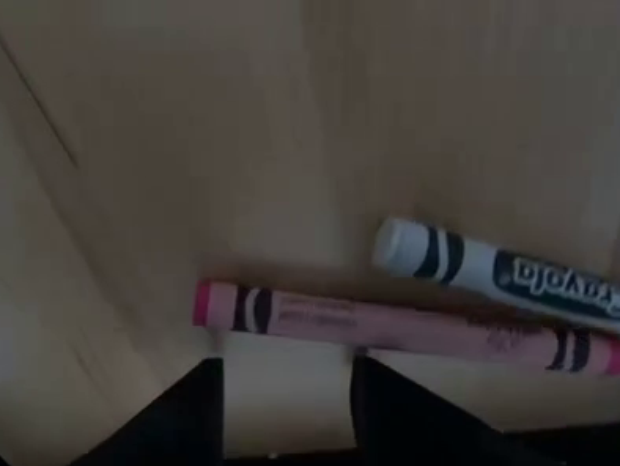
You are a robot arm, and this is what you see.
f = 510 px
Going left to right through the image, is the pink crayon located at column 411, row 321 the first of the pink crayon located at column 411, row 321 and the white crayon located at column 556, row 290 you would count?
yes

If a scanner bar swept this photo starting at its right side, which would it pass over sooner, the white crayon located at column 556, row 290 or the pink crayon located at column 411, row 321?
the white crayon

